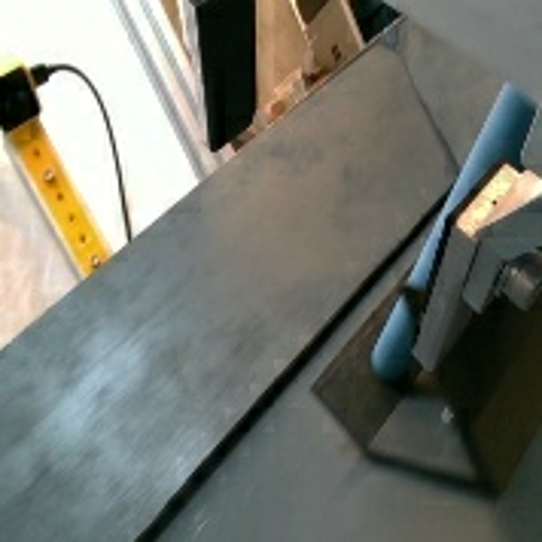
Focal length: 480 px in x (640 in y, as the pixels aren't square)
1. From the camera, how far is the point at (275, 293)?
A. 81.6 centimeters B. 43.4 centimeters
B
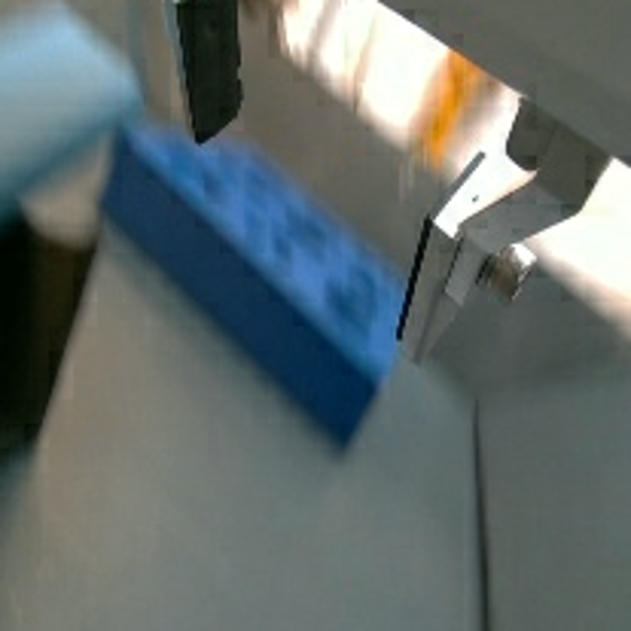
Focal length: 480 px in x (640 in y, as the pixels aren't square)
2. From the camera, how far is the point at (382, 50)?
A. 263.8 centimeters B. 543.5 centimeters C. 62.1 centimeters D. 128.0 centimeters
C
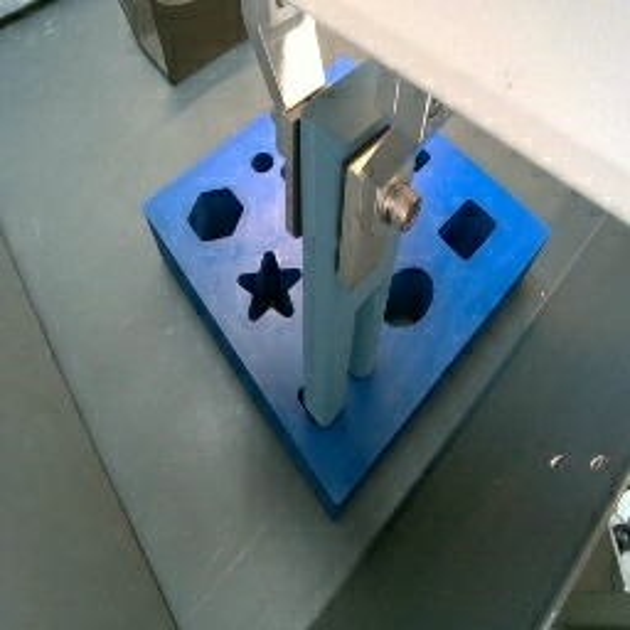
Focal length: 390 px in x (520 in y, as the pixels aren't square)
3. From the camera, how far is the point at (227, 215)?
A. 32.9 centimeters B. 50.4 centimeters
A
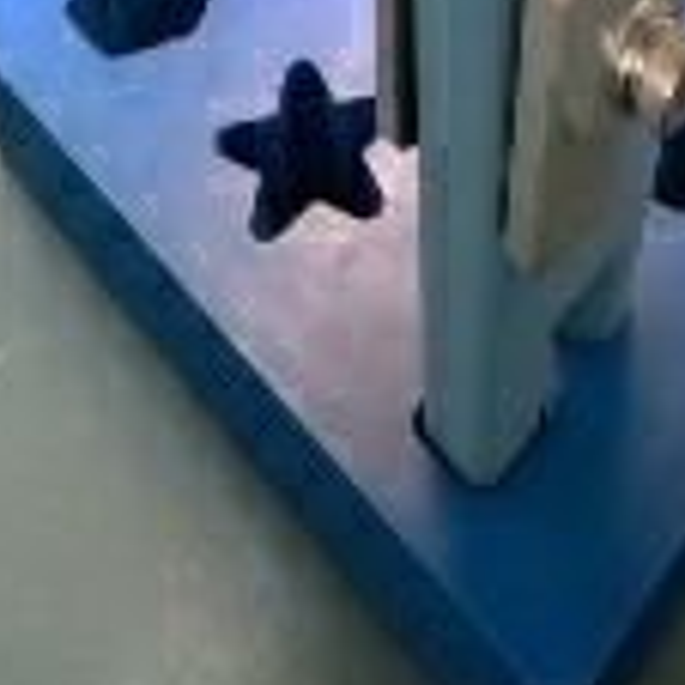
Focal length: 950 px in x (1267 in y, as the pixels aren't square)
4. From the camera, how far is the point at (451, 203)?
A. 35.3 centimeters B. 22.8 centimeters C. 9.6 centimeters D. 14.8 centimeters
D
